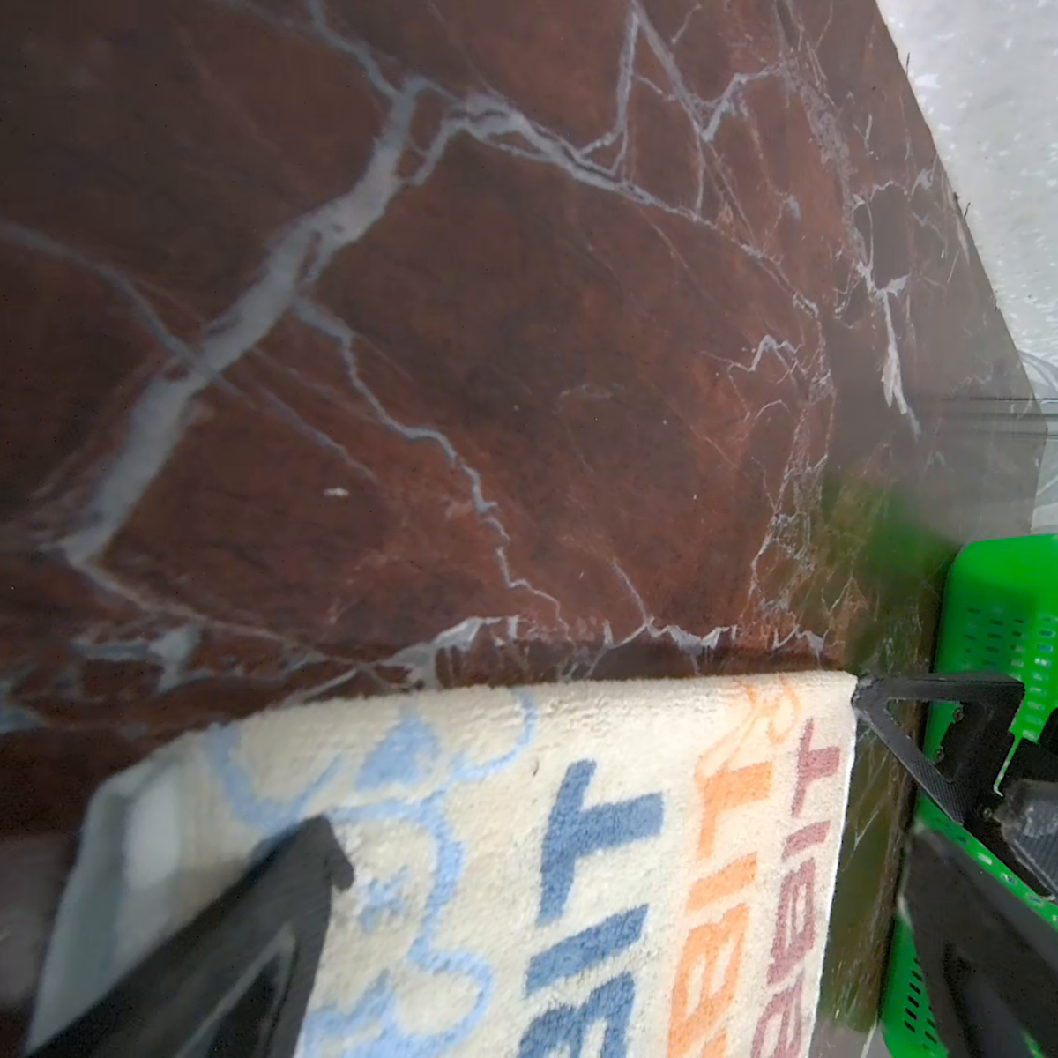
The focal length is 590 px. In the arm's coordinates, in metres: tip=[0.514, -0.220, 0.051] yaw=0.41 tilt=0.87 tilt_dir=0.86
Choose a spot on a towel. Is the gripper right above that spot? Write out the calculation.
Towel: at (591, 839)
Going straight down, the gripper lands at: (487, 790)
Error right in the image ≈ 0.029 m
Error up in the image ≈ -0.024 m
Image right, in the arm's axes = (cos(yaw), sin(yaw)) = (cos(0.41), sin(0.41)) = (0.917, 0.399)
Image up, in the arm's axes = (-sin(yaw), cos(yaw)) = (-0.399, 0.917)
Move = error right × image right + error up × image up = 0.029 × (0.917, 0.399) + (-0.024) × (-0.399, 0.917) = (0.036, -0.010) m
Target = tip + move = (0.514, -0.220) + (0.036, -0.010) = (0.550, -0.230) m
Distance to move = √(0.036² + (-0.010)²) = 0.037 m
Lined up (within 0.02 m)? 0.037 ≥ 0.02, so no
